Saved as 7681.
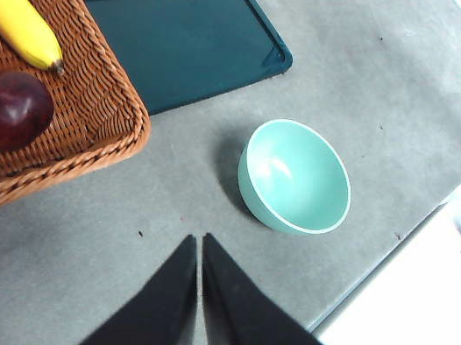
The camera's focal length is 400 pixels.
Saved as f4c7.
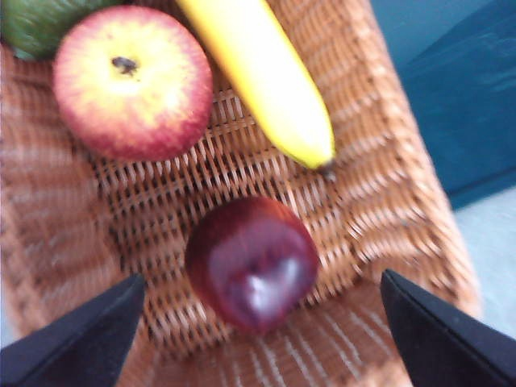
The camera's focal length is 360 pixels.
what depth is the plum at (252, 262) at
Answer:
15.3 centimeters
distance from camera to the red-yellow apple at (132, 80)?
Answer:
14.9 centimeters
